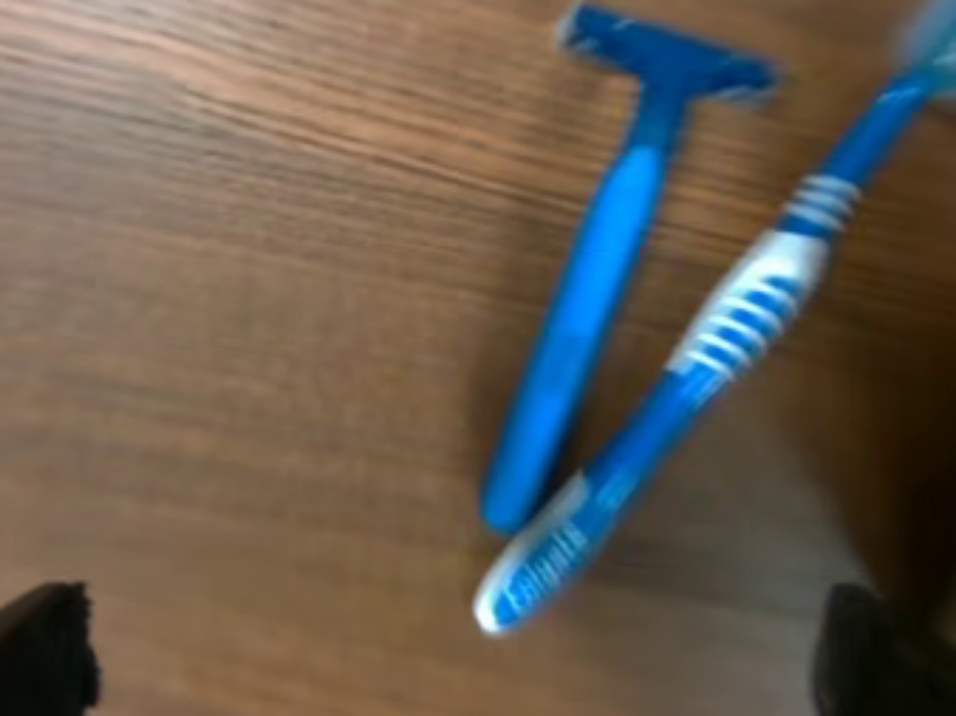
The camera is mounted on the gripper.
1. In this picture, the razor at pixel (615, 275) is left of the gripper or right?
right
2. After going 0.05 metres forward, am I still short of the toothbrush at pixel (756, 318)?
yes
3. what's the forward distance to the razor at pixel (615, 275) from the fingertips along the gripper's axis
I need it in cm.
about 9.7 centimetres
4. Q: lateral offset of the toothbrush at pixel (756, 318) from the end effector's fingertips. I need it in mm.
right: 60 millimetres
